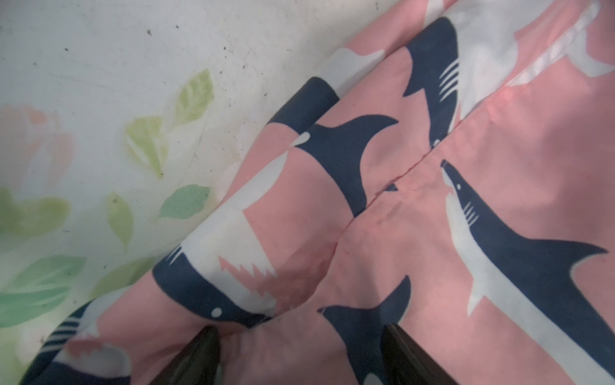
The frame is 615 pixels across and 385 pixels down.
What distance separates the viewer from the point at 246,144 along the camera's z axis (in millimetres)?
121

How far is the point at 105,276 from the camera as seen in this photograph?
10.8 cm

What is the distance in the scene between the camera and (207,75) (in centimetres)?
11.9

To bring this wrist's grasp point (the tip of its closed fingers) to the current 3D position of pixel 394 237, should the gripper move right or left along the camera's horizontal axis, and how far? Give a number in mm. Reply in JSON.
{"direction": "right", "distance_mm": 48}

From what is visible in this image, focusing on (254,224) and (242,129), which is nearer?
(254,224)

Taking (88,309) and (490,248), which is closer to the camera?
(88,309)

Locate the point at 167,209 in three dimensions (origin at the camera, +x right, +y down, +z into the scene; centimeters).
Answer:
(-7.1, 0.4, 11.3)

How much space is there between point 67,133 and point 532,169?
0.25 metres

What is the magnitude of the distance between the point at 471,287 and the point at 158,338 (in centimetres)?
15.1

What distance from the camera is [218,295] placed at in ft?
0.29

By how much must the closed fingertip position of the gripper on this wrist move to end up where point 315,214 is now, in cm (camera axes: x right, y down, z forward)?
(0.6, -4.5, 0.2)

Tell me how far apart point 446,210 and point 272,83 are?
0.12m

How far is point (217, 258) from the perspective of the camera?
0.283ft

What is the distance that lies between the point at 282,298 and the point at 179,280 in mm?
44

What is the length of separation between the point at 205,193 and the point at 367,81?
9.7 centimetres

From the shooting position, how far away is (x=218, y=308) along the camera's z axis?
0.292 ft

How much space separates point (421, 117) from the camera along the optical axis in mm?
103

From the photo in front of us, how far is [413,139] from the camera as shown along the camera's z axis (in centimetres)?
10.4

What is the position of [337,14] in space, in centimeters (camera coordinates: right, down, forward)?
(2.2, -10.7, 13.1)

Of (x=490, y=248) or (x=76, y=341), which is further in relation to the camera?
(x=490, y=248)

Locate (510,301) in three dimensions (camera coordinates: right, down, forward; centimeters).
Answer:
(11.3, 5.0, 11.6)

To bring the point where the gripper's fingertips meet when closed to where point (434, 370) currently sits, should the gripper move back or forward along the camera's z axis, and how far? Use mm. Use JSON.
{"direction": "back", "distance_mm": 32}

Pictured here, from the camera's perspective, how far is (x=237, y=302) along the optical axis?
0.09m

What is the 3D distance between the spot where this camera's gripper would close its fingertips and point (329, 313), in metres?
0.02

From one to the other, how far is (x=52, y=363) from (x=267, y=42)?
0.17 meters
